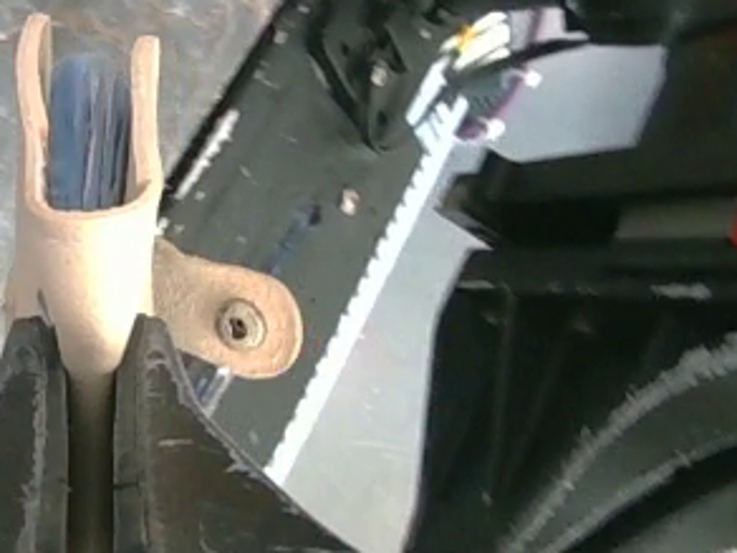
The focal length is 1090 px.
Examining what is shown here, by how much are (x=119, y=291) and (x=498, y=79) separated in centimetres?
48.9

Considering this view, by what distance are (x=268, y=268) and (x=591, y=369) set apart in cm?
23.0

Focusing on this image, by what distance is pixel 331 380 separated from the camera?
1.584 ft

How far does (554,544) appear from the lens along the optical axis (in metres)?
0.23

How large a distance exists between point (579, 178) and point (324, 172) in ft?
0.82

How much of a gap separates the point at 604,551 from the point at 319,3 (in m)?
0.29

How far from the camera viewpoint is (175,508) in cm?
8.2

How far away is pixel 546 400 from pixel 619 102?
20.08 inches

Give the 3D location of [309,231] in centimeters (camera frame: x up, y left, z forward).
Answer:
(1.9, 2.6, 46.0)

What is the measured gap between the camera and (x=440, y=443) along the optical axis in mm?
254

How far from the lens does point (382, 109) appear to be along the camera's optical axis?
19.27 inches

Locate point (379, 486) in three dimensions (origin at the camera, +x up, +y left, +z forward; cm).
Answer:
(-9.6, -0.3, 52.3)

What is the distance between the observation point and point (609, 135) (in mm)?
700

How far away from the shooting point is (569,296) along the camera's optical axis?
0.22 m

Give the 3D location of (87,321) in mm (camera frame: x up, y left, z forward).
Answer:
(-5, 30, 115)

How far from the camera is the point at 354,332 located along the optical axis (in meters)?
0.50

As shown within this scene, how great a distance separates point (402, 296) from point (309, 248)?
80mm

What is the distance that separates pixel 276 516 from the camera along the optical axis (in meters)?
0.08
